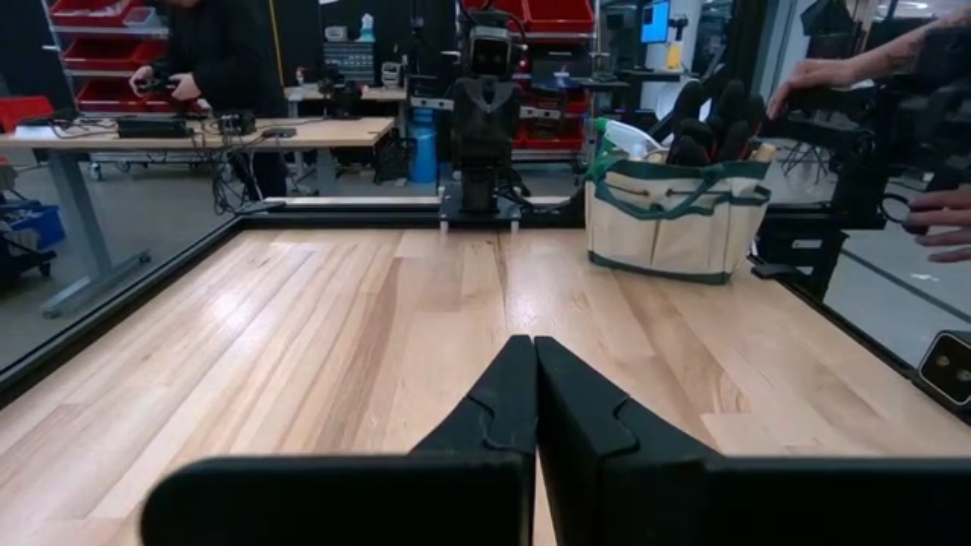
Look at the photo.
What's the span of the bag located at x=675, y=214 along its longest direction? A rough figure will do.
19 cm
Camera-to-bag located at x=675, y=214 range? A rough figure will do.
54 cm
